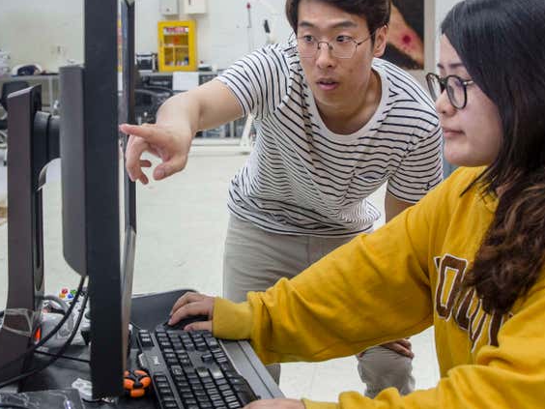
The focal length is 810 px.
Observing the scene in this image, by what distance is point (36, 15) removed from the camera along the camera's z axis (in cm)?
958

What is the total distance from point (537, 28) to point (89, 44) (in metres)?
0.57

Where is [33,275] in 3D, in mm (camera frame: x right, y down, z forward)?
(-372, 110, 1236)

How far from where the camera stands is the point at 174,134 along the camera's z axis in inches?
50.1

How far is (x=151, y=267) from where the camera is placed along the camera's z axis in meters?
4.63

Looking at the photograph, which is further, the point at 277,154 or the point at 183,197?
the point at 183,197

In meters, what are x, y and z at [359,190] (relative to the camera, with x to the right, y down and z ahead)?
(0.21, -0.03, 1.97)

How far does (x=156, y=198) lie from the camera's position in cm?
647

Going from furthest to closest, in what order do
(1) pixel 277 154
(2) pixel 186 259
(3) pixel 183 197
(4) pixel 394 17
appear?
(4) pixel 394 17 → (3) pixel 183 197 → (2) pixel 186 259 → (1) pixel 277 154

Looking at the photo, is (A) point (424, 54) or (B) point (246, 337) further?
(A) point (424, 54)

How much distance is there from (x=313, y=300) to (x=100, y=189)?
61 centimetres

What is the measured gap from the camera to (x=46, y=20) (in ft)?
31.3

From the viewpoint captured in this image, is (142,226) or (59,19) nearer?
(142,226)

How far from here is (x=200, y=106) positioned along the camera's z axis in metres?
1.60

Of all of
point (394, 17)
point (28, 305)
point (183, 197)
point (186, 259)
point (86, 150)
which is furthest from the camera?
point (394, 17)

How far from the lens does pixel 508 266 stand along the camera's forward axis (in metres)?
1.07

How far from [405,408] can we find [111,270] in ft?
1.27

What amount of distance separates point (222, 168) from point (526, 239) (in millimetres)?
6623

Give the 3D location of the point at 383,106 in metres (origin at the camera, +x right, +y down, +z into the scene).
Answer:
(0.25, -0.22, 1.84)

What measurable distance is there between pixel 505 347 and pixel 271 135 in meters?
1.00

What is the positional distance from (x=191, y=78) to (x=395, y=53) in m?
2.29

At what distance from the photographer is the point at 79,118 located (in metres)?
0.93

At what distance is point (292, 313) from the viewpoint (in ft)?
4.62
